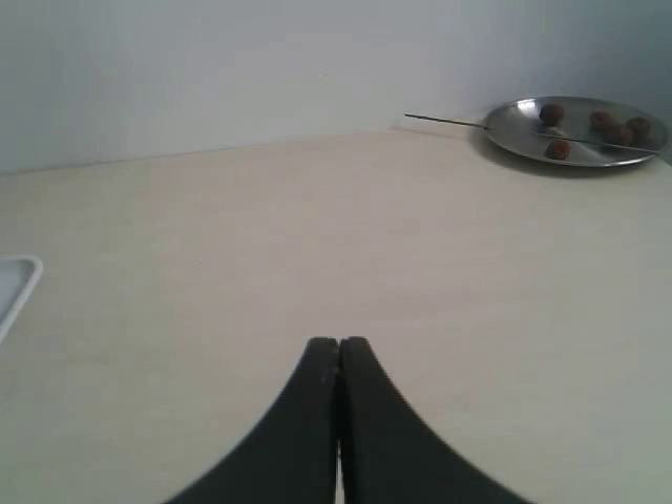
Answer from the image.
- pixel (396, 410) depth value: 0.085 metres.
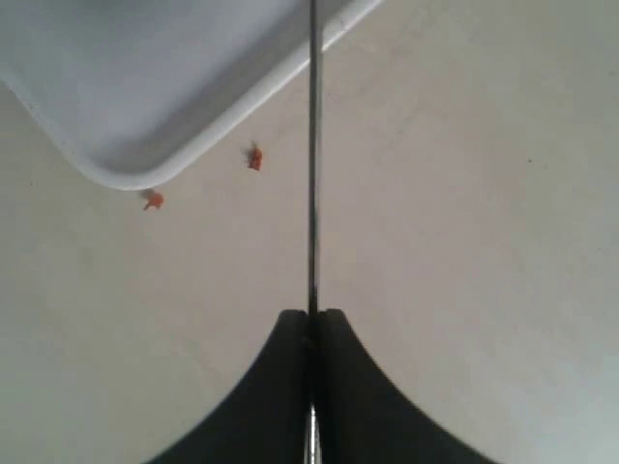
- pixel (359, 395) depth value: 0.079 metres.
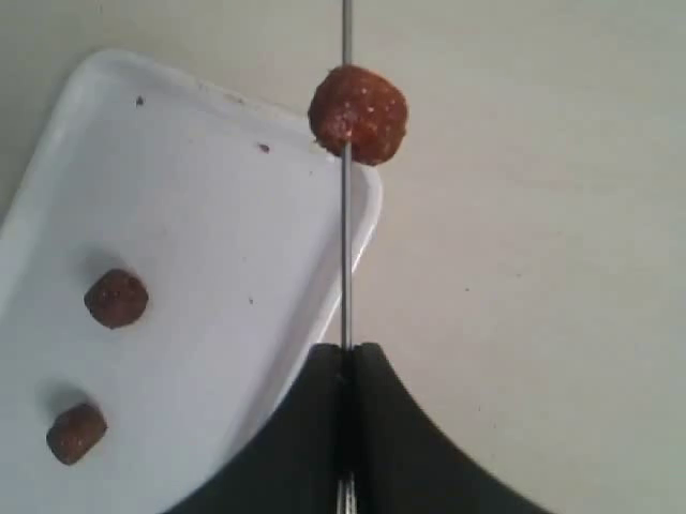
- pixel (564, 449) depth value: 0.197 metres.
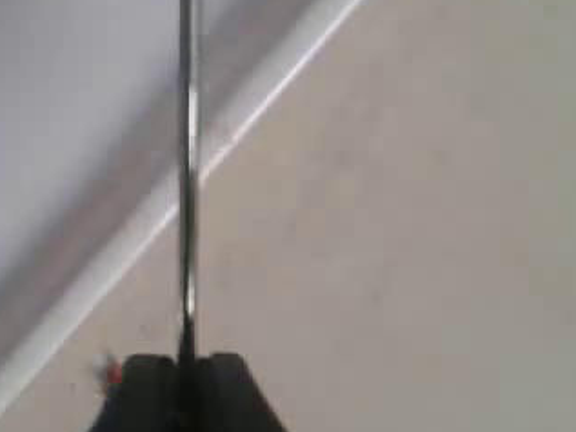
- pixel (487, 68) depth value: 0.176 metres.
